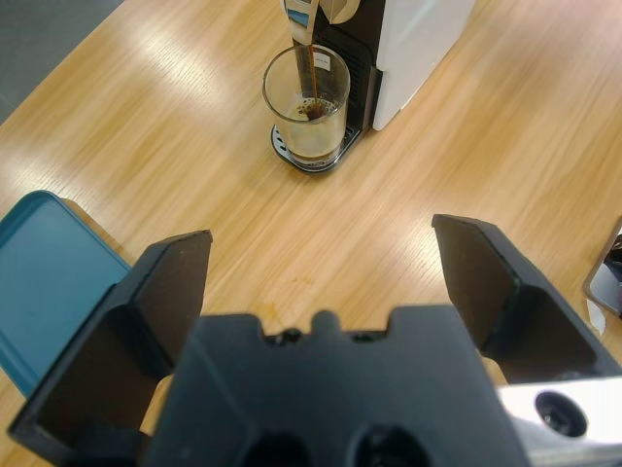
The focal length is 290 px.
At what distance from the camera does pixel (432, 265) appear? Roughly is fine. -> around 12 inches
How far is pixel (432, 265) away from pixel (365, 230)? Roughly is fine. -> around 3 inches
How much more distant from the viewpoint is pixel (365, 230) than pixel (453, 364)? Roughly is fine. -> around 11 inches
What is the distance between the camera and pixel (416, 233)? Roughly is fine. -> around 12 inches
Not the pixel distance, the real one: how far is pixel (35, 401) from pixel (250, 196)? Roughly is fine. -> around 12 inches
